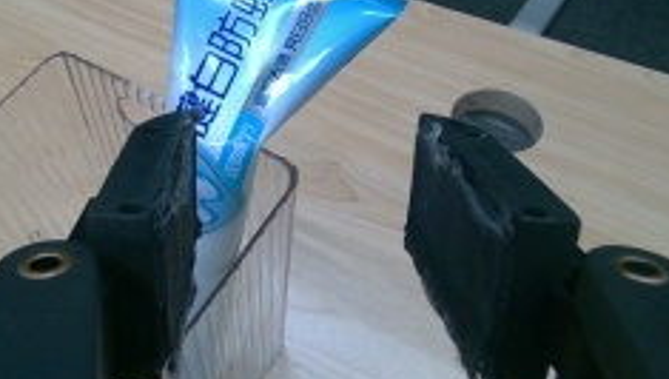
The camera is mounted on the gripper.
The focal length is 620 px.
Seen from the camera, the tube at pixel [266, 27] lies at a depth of fourteen centimetres.
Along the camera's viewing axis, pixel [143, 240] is seven centimetres out.
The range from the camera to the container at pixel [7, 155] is twenty-one centimetres.
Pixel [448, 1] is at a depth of one hundred forty-eight centimetres.
